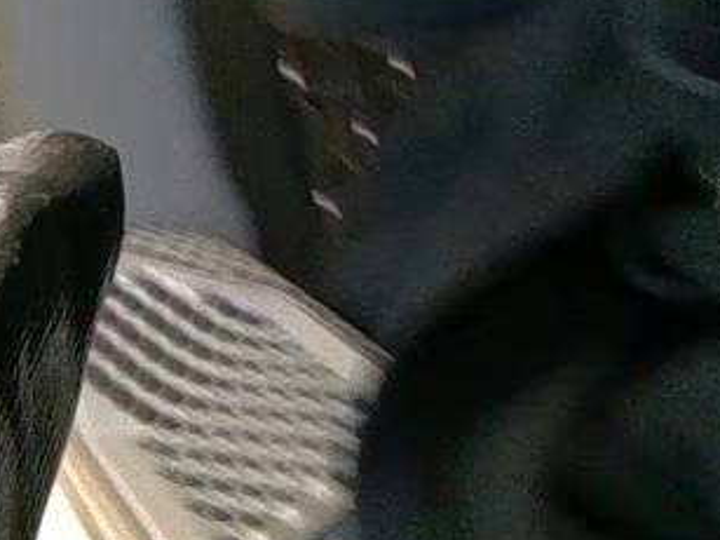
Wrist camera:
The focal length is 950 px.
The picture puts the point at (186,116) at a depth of 28.8 cm.
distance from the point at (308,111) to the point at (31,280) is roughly 28.7 cm
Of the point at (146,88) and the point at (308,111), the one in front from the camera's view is the point at (146,88).
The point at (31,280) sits 6.9 cm from the camera.
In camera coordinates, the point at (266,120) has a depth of 32.3 cm.
